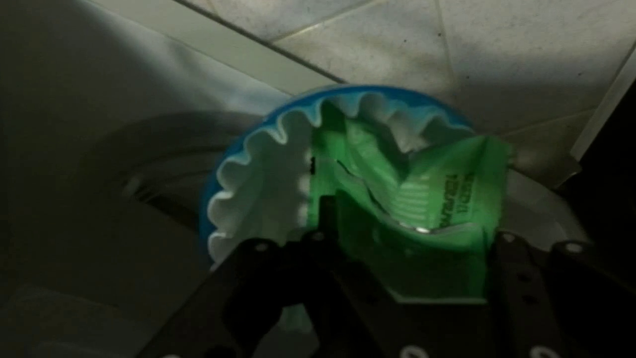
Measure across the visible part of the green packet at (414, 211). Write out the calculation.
Actual size ≈ 7.1 cm
Edge pixels: (310, 192), (496, 226)
Size in pixels = √((496 − 310)² + (226 − 192)²) = 189 px
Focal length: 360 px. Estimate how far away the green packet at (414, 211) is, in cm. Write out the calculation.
Distance = focal length × actual size / size in pixels = 360 × 7.1 / 189 = 13.5 cm
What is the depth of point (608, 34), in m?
0.20
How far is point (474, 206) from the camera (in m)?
0.13
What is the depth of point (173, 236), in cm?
24.3
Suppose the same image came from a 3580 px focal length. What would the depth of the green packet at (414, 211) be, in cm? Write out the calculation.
Distance = focal length × actual size / size in pixels = 3580 × 7.1 / 189 = 134.5 cm
